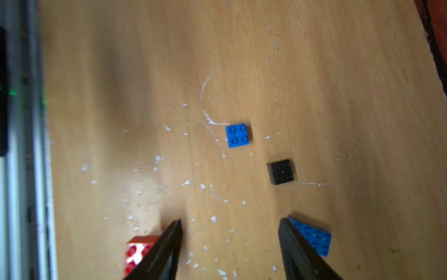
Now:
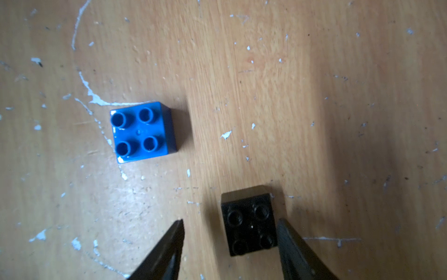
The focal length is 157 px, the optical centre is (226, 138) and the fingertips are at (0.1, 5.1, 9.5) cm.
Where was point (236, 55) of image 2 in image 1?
[270, 103]
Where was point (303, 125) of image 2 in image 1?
[300, 133]
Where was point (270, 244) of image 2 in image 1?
[290, 179]
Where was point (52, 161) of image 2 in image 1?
[192, 149]
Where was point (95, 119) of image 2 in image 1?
[210, 130]
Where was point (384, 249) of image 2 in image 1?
[339, 188]
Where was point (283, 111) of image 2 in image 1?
[291, 127]
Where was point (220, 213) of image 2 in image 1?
[266, 171]
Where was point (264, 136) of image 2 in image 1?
[284, 137]
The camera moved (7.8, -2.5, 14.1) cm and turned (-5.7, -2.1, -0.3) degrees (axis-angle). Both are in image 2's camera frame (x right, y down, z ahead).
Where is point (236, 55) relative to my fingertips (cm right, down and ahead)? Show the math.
Match in image 1: (270, 103)
Lens distortion: small
Corrected for the turn = (270, 103) rotated by (5.7, 2.1, 0.3) degrees = (278, 86)
Shift in x = 278 - 236 = 42 px
Pixels from centre = 278 - 226 = 52 px
Depth = (focal length * move right - pixels from centre * move ahead) / shift = (157 * 7.8 - 52 * 14.1) / 42 = (1224.6 - 733.2) / 42 = 491.4 / 42 = 11.7 cm
Right of the camera ≈ 0.8 cm
Down from the camera ≈ -5.7 cm
From the fingertips = (right, down, depth) - fingertips = (0.8, -5.7, 11.7) - (0.1, 5.1, 9.5) = (0.7, -10.8, 2.2) cm
Between the fingers? no
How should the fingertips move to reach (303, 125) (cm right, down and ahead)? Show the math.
Match in image 1: (300, 133)
Lens distortion: small
Corrected for the turn = (300, 133) rotated by (5.7, 2.1, 0.3) degrees = (308, 117)
Shift in y = 117 - 125 = -8 px, too small to triangulate
Depth by eye ≈ 11.6 cm
Right of the camera = (x - centre x) * depth / focal length = (303 - 226) * 11.6 / 157 = 5.7 cm
Down from the camera = (y - centre y) * depth / focal length = (125 - 138) * 11.6 / 157 = -1.0 cm
From the fingertips = (right, down, depth) - fingertips = (5.7, -1.0, 11.6) - (0.1, 5.1, 9.5) = (5.6, -6.1, 2.1) cm
Between the fingers? no
